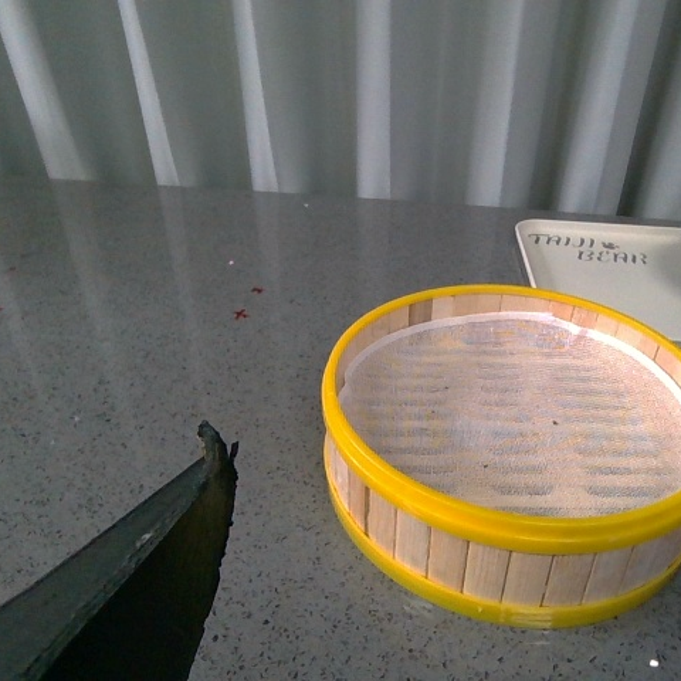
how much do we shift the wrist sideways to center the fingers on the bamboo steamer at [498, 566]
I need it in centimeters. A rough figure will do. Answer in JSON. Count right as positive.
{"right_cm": 3}
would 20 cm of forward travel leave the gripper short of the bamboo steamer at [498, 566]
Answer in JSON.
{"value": false}
